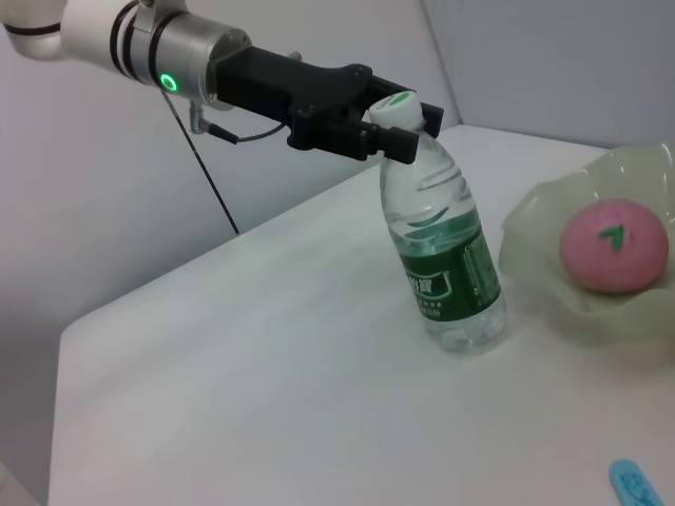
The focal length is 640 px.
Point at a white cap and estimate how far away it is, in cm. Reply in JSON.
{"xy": [399, 111], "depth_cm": 38.3}
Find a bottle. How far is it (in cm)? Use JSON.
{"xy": [432, 218], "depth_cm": 40.2}
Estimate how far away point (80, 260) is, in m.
0.807
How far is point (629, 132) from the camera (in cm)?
61.3
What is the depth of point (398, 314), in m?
0.528
